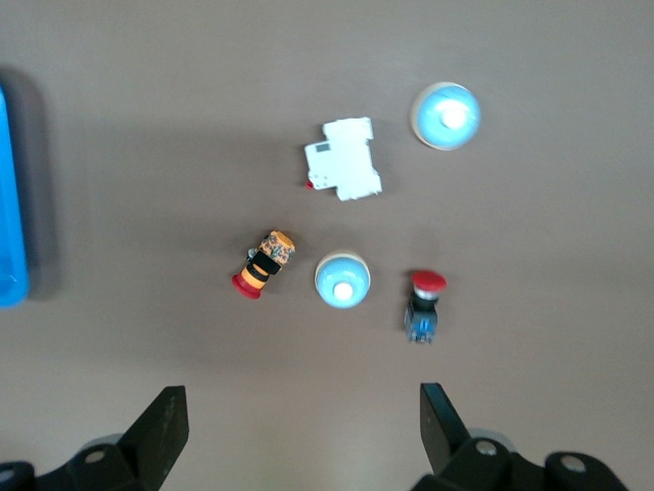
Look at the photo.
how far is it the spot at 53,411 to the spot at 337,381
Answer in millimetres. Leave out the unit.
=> 395
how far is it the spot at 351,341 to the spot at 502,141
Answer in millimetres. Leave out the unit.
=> 287
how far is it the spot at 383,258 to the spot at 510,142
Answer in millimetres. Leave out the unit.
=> 183
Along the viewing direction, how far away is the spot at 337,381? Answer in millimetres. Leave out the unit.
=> 513
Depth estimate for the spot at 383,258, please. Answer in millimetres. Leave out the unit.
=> 459
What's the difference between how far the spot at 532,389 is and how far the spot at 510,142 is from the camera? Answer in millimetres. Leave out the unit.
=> 97
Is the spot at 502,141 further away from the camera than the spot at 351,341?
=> No
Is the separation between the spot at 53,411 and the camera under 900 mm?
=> Yes
